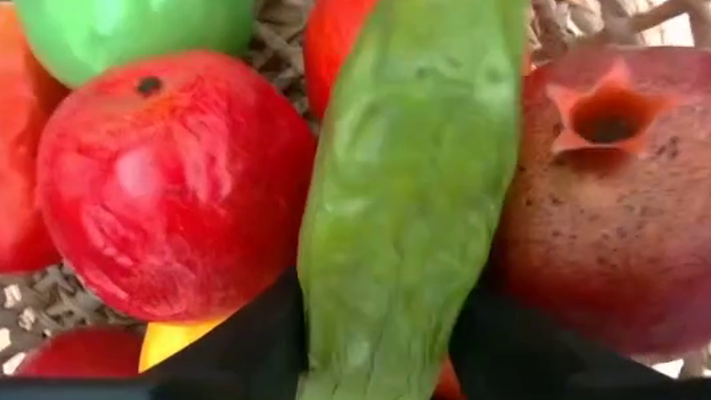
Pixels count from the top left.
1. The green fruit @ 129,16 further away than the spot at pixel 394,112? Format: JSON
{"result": true}
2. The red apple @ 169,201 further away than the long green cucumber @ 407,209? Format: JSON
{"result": true}
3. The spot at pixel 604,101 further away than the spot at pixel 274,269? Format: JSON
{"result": false}
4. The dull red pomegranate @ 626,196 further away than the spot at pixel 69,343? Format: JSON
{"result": false}
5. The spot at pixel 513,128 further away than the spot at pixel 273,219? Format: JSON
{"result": false}
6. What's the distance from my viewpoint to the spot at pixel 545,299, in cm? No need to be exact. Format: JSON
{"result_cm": 9}
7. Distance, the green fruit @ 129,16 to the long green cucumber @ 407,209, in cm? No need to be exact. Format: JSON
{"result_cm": 11}
